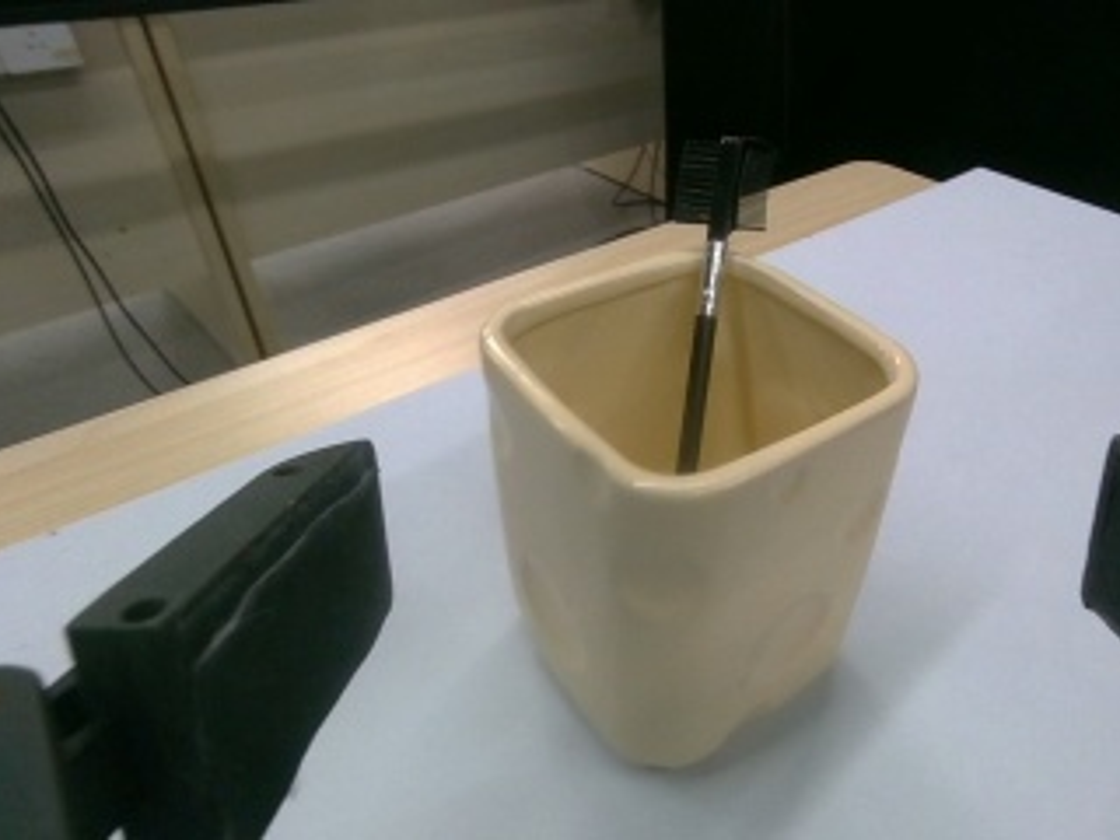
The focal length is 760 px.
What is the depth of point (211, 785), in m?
0.06
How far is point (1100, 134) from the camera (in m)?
0.92
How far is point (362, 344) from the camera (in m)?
0.40
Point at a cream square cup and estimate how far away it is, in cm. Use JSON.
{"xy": [687, 572], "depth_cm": 14.8}
